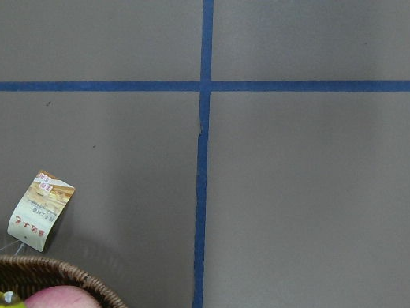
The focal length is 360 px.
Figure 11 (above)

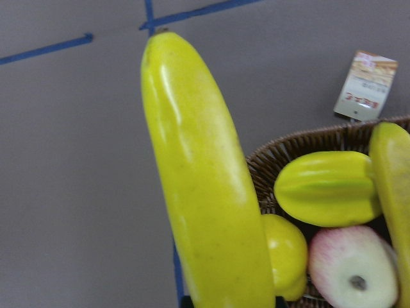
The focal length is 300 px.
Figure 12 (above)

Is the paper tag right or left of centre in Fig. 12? Right
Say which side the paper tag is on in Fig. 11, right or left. Left
